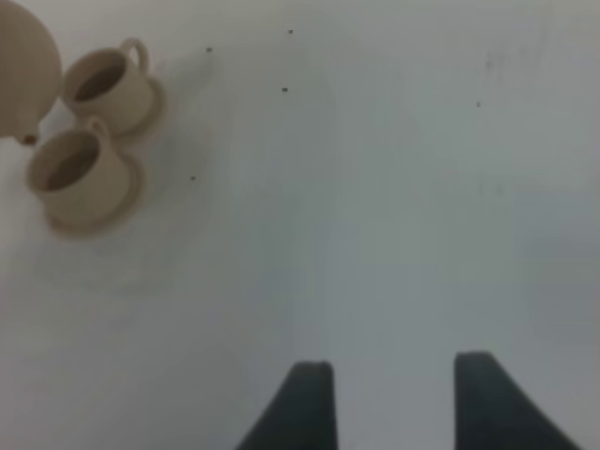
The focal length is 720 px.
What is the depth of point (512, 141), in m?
0.464
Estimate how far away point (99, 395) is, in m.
0.422
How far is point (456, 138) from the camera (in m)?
0.477
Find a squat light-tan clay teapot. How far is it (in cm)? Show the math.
Pixel: (18, 71)
Edge pixels: (18, 5), (18, 140)
Size in pixels = 140 - 5 = 135 px
True size ≈ 8.5 cm
Distance = focal length × true size / size in pixels = 720 × 8.5 / 135 = 45.3 cm
